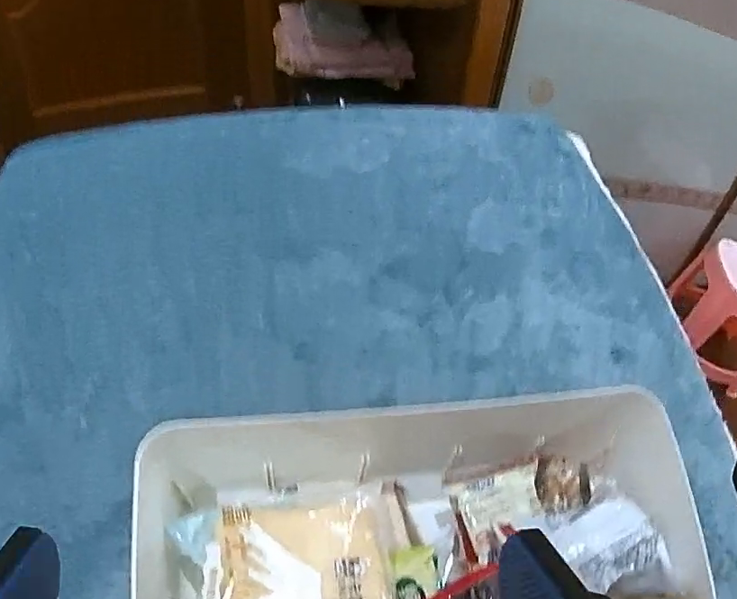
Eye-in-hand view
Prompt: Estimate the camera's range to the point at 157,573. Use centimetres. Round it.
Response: 25 cm

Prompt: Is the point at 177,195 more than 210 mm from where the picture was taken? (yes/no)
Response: yes

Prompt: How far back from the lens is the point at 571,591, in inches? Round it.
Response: 3 in

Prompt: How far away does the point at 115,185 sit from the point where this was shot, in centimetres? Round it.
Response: 51 cm

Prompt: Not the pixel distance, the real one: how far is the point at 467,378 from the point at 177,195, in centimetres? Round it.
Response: 32 cm

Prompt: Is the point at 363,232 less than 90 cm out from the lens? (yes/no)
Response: yes

